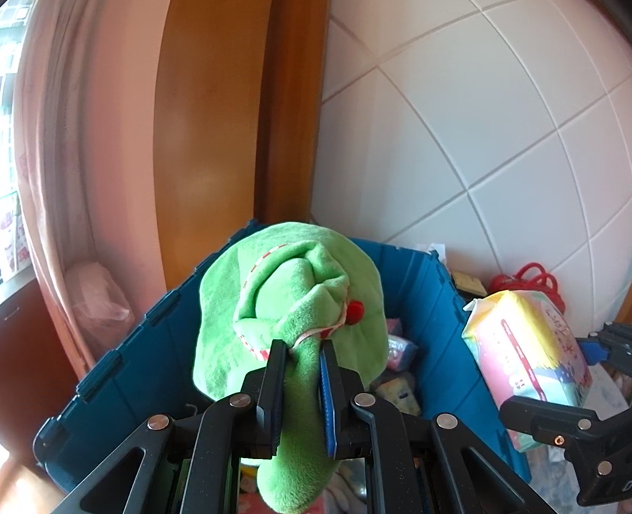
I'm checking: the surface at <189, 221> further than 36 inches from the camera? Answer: no
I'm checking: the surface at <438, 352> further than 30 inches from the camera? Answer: no
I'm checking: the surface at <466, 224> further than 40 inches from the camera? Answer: no
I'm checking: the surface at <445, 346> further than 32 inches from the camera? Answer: no
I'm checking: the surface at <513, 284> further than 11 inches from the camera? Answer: yes
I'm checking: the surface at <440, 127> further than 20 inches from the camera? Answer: yes
